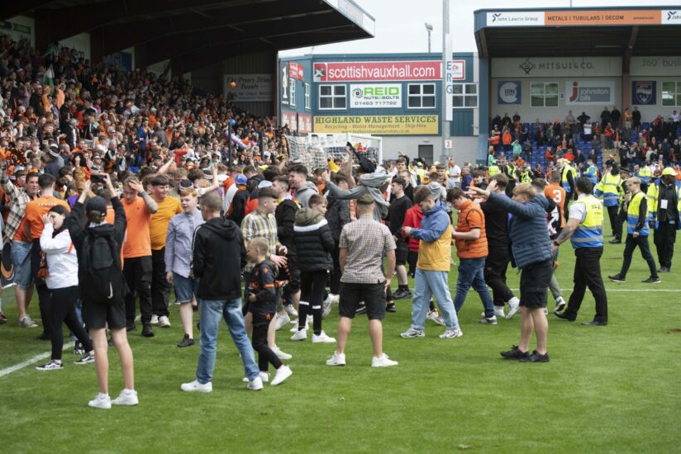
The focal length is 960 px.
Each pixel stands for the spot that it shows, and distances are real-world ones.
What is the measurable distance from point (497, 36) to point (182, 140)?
2762cm

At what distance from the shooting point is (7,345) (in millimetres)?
10471

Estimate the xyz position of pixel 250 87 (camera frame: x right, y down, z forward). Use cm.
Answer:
(-391, -601, 4149)

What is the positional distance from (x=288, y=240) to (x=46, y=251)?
119 inches

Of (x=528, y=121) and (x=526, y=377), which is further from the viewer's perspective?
(x=528, y=121)

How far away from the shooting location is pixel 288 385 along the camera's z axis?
28.2ft

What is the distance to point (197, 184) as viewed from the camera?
473 inches

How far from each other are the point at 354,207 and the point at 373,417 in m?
5.38

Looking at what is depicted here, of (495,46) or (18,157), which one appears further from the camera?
(495,46)

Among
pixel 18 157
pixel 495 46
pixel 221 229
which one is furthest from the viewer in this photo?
pixel 495 46

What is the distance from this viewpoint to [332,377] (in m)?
8.85

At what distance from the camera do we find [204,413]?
299 inches

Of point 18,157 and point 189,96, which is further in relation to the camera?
point 189,96

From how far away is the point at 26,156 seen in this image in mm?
16873

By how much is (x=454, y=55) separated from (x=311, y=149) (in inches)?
976

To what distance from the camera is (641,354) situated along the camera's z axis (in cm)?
989

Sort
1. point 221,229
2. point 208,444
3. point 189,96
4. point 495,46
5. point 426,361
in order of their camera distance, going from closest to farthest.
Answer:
point 208,444 → point 221,229 → point 426,361 → point 189,96 → point 495,46

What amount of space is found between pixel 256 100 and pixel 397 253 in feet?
93.6

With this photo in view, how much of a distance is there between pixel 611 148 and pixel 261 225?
146 ft

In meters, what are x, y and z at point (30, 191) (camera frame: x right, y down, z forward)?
(-3.82, -0.44, 11.81)

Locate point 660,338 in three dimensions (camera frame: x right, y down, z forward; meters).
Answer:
(3.58, 1.25, 10.75)

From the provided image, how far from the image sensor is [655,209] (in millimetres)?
16801

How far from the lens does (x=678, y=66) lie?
52885 millimetres
